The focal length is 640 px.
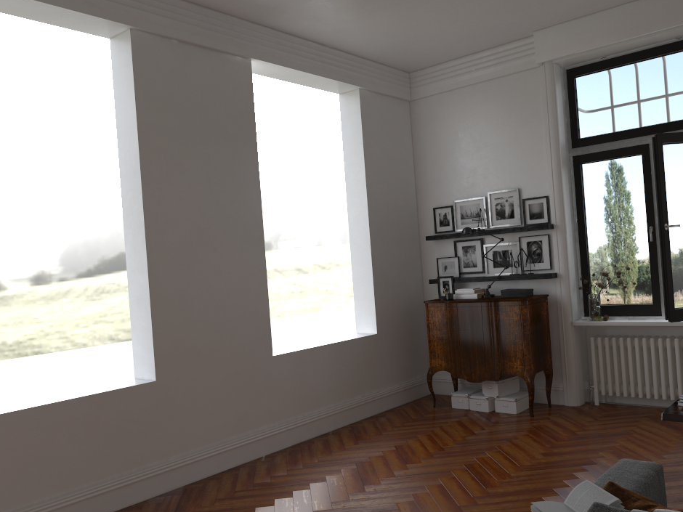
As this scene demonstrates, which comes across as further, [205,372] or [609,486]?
[205,372]

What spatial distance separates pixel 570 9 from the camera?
250 inches

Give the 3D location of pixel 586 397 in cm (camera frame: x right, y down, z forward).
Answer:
(268, 155, 706)

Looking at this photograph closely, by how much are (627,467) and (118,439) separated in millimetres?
3474

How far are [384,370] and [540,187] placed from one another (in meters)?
2.65

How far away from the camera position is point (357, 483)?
193 inches

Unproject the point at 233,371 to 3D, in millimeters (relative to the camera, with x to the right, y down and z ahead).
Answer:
(-947, 1014, 5620)

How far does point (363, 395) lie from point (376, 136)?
294 cm

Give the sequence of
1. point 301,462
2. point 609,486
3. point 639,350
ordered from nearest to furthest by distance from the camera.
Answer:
point 609,486
point 301,462
point 639,350

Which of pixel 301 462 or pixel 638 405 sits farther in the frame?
pixel 638 405

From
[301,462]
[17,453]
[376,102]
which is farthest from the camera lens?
[376,102]

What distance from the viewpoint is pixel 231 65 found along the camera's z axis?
5842 millimetres

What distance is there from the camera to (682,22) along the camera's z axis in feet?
19.7

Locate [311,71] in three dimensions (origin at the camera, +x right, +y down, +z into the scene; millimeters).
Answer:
(-310, -1888, 6620)

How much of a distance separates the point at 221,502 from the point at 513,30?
17.7 ft

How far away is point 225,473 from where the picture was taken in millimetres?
5363

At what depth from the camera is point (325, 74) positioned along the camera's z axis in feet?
22.3

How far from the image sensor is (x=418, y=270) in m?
7.98

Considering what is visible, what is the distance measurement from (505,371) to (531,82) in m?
3.13

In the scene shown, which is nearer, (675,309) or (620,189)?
(675,309)

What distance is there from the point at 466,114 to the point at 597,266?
2267 mm

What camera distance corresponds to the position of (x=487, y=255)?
24.4ft

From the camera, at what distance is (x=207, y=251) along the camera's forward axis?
18.0 ft
